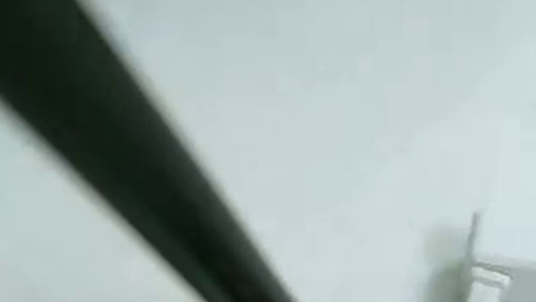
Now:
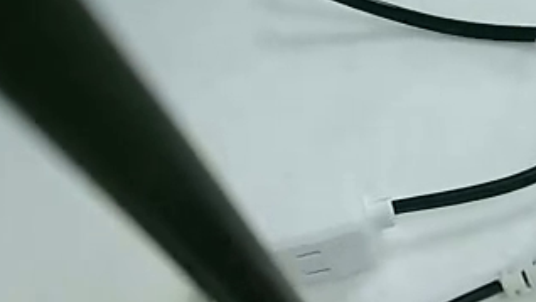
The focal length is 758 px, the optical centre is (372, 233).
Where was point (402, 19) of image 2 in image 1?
out of view
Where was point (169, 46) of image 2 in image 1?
[464, 81]
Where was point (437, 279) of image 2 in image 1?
out of view
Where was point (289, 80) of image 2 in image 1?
out of view
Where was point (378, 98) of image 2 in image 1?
out of view
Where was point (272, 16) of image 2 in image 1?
out of view
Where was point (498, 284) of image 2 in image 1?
out of view
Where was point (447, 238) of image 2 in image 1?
out of view
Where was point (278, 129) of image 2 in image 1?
out of view
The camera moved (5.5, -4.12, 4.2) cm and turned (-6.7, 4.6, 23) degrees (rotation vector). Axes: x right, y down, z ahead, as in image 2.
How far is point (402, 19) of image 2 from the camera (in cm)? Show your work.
In image 1: out of view, so can't triangulate
Estimated depth ≈ 27.0 cm
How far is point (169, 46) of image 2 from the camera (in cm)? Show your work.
In image 1: (464, 81)
Lens distortion: small
Without the rotation = (464, 81) rotated by (6.7, -4.6, -23) degrees = (320, -24)
Shift in x = 320 − 169 = 151 px
Pixels from centre = 320 − 372 = -52 px
Depth = (focal length × move right − pixels from centre × move ahead) ÷ shift = (758 × 5.5 − (-52) × 4.2) ÷ 151 = (4169 − (-218.4)) ÷ 151 = 4387.4 ÷ 151 = 29.1 cm
